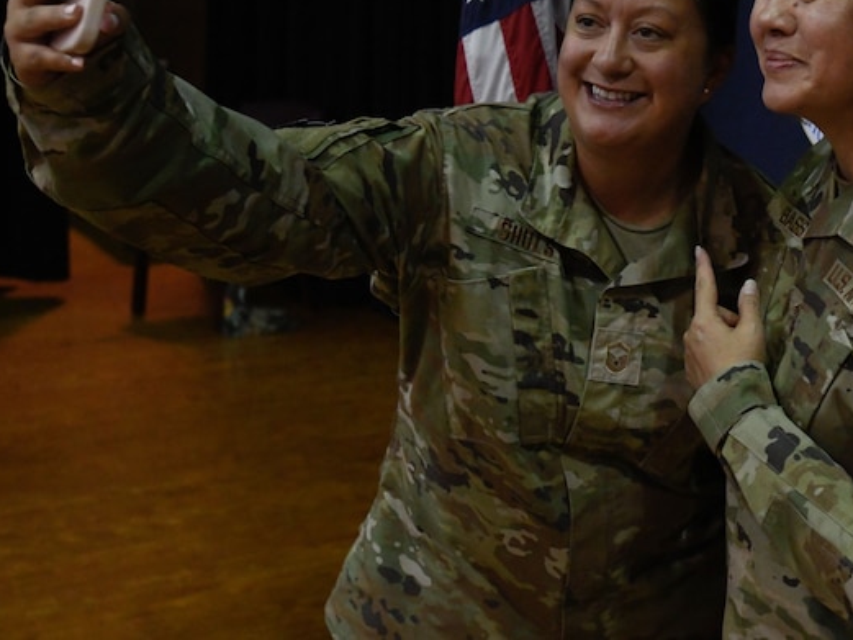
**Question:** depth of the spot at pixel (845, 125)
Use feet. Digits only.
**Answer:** 6.0

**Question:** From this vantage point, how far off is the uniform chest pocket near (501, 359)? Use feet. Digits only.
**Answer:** 6.5

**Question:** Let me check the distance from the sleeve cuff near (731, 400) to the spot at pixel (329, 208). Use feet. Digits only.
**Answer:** 1.3

